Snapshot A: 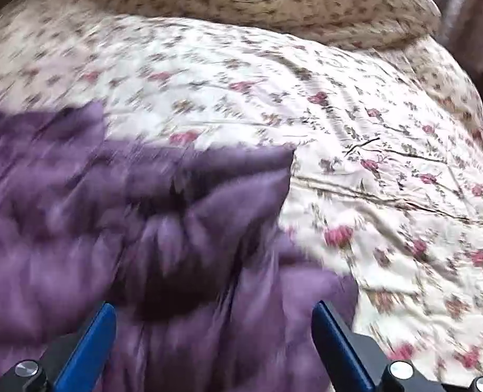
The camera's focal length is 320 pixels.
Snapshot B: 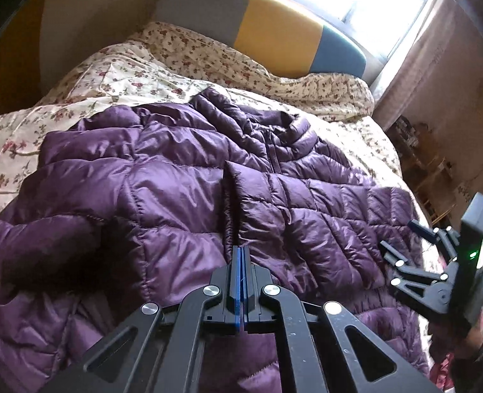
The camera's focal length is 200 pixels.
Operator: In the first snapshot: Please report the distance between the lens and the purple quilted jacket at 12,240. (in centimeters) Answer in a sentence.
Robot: Measured from the camera, the purple quilted jacket at 12,240 is 14.1 cm away.
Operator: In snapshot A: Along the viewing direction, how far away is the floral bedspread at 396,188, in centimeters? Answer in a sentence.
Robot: The floral bedspread at 396,188 has a depth from the camera of 31.5 cm.
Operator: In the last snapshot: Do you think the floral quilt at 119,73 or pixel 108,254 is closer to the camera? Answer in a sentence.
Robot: Comparing how far the floral quilt at 119,73 and pixel 108,254 are from the camera, the nearer is pixel 108,254.
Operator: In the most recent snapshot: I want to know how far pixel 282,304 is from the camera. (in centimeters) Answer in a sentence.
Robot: The camera sees pixel 282,304 at a depth of 6.4 cm.
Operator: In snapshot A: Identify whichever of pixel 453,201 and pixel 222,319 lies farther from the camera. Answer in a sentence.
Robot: Comparing how far pixel 453,201 and pixel 222,319 are from the camera, the farther is pixel 453,201.
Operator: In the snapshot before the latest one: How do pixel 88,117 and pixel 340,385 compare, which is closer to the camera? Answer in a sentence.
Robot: Between pixel 88,117 and pixel 340,385, the lens is nearest to pixel 340,385.
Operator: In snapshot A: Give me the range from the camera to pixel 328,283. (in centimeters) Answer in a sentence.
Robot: The range from the camera to pixel 328,283 is 18.2 cm.
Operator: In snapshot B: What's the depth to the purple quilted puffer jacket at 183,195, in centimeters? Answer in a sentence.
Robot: The camera's distance to the purple quilted puffer jacket at 183,195 comes out to 12.8 cm.
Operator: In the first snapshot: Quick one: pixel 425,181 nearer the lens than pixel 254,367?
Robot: Nope.
